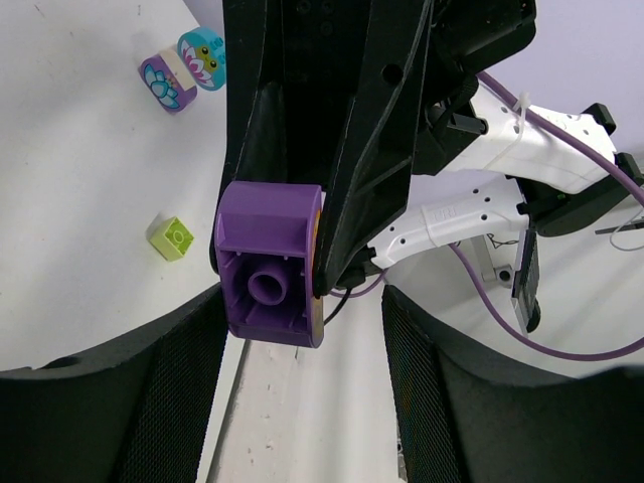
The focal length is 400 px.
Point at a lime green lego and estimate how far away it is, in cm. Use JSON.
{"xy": [171, 238], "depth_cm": 39.2}
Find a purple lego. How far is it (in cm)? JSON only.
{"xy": [267, 220], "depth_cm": 11.9}
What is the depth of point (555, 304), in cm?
116.6
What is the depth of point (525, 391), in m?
0.045
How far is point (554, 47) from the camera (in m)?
0.617
